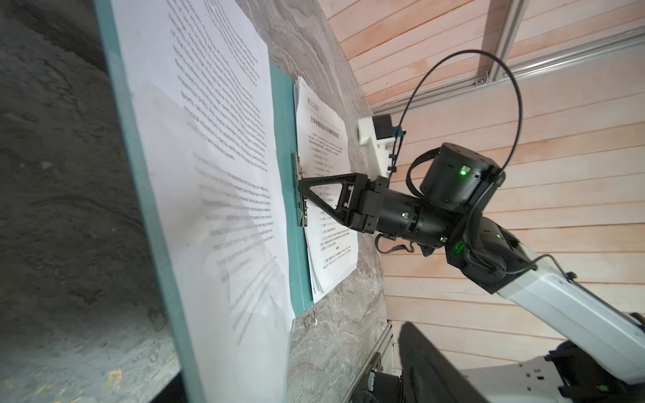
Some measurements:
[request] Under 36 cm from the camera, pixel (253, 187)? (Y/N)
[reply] Y
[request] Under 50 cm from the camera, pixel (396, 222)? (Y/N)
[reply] Y
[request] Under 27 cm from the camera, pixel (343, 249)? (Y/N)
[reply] N
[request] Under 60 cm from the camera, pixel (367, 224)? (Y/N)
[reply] Y
